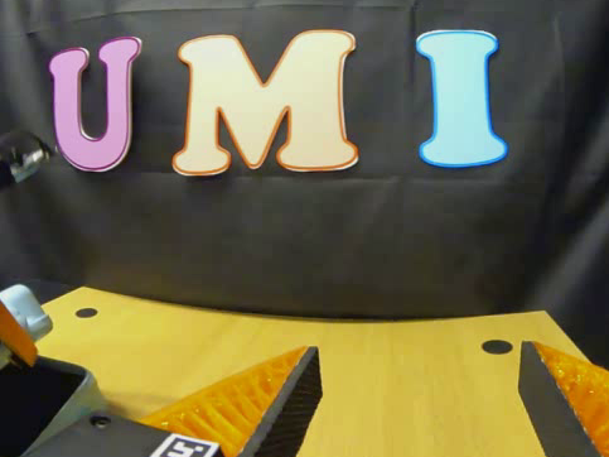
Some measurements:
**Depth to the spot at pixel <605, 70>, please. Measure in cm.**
Looks like 65.3 cm.

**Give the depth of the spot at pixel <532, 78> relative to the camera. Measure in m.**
Approximately 0.674 m.

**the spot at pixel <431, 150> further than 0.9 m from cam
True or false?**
false

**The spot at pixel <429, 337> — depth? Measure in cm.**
Close to 71.2 cm.

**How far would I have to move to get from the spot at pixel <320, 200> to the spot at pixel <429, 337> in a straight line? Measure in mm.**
Somewhere around 356 mm.

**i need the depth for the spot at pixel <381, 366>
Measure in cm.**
About 63.9 cm.

